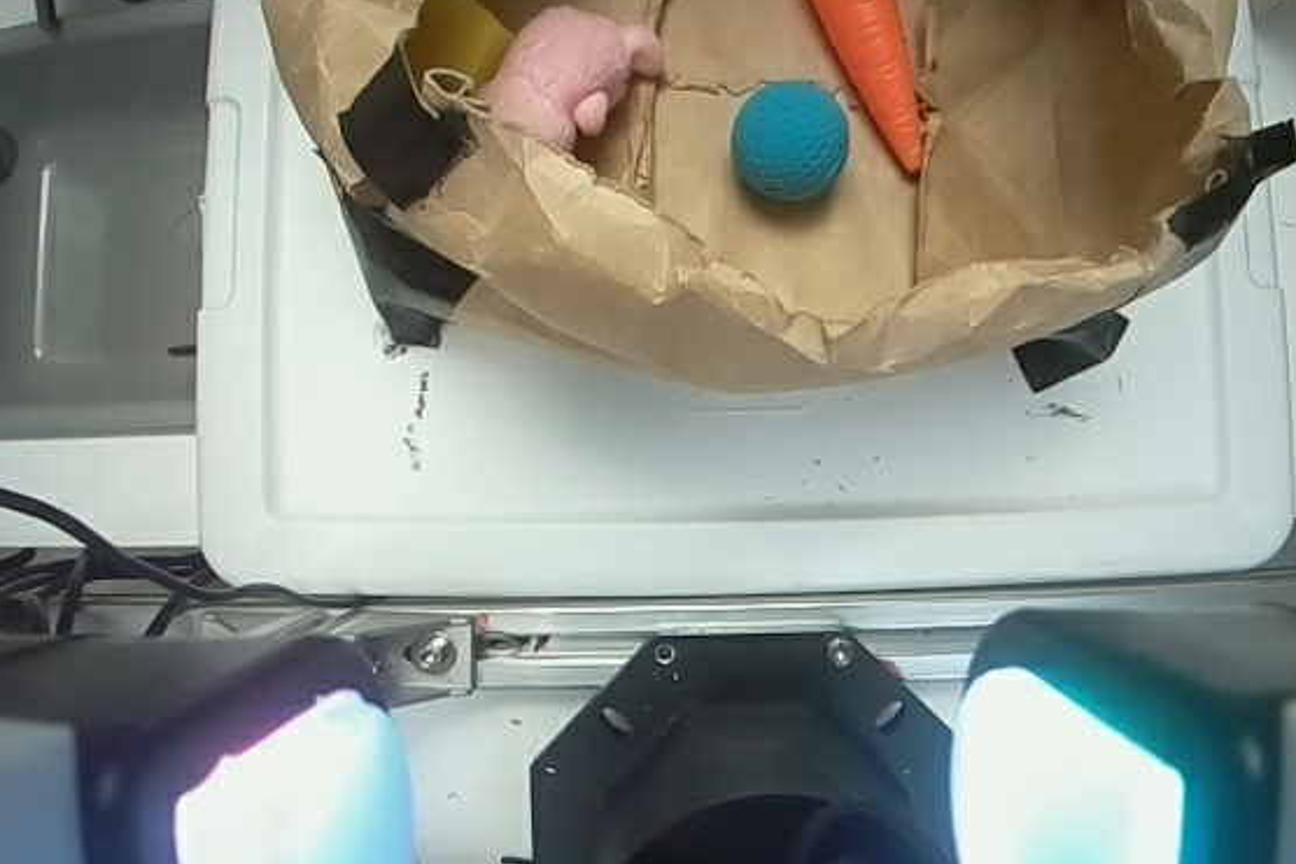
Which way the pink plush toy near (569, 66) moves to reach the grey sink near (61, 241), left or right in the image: left.
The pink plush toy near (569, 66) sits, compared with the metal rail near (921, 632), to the left in the photo.
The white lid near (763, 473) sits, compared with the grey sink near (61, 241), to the right in the photo.
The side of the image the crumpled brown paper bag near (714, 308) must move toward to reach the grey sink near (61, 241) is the left.
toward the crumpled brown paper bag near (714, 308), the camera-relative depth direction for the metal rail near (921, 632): closer
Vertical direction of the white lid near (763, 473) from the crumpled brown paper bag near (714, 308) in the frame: down
